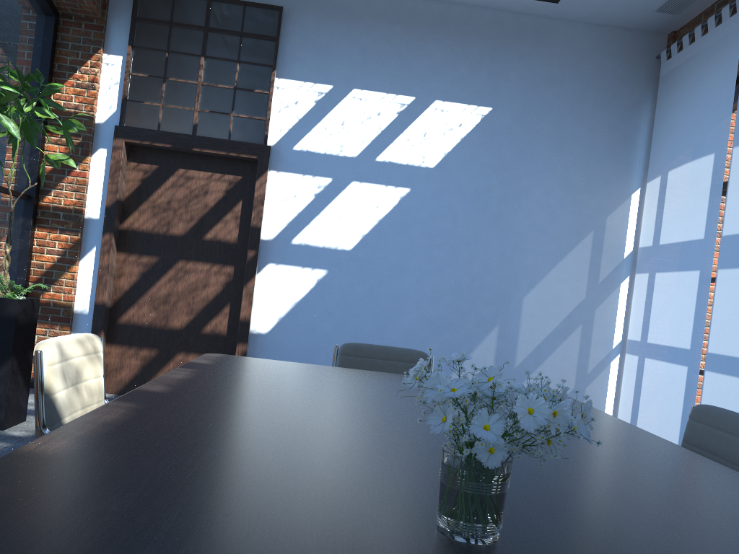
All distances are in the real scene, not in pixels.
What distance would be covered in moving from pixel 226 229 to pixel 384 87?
1.97m

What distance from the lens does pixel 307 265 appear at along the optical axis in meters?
5.94

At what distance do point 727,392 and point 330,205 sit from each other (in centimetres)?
357

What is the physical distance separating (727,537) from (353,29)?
5.62 metres

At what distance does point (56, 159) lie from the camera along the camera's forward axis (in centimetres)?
483

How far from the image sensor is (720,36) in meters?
5.08

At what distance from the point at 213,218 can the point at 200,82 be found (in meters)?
1.22

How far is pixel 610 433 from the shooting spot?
7.37 ft

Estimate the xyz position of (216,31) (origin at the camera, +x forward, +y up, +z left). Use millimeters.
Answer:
(5785, 2454, 1381)

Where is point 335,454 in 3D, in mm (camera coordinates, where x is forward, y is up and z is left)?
(1500, -357, 80)

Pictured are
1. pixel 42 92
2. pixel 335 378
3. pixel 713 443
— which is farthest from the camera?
pixel 42 92

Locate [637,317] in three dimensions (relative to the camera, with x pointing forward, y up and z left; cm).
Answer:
(589, -14, -247)

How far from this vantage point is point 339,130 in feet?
19.5

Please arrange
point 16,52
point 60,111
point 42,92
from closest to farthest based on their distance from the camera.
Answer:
point 42,92, point 16,52, point 60,111

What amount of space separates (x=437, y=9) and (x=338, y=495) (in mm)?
5726

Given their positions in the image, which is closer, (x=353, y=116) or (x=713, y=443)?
(x=713, y=443)

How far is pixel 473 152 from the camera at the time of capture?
19.7 feet

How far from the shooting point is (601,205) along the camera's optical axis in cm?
610

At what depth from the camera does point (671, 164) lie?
560 cm

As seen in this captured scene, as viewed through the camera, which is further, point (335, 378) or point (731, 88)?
point (731, 88)

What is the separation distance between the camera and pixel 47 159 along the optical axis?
193 inches

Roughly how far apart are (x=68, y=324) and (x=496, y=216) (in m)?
4.06

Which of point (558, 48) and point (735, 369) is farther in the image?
point (558, 48)
